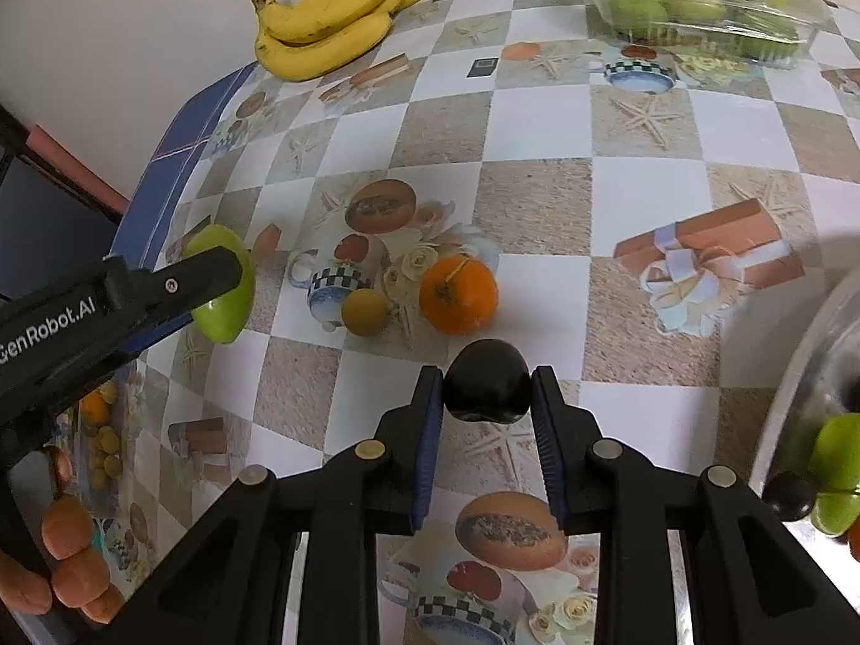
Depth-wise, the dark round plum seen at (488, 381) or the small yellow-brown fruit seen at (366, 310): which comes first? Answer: dark round plum
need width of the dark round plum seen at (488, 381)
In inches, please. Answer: 1.1
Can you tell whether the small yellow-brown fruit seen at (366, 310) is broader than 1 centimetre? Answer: Yes.
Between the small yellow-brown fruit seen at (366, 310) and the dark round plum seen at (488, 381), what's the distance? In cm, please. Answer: 10.4
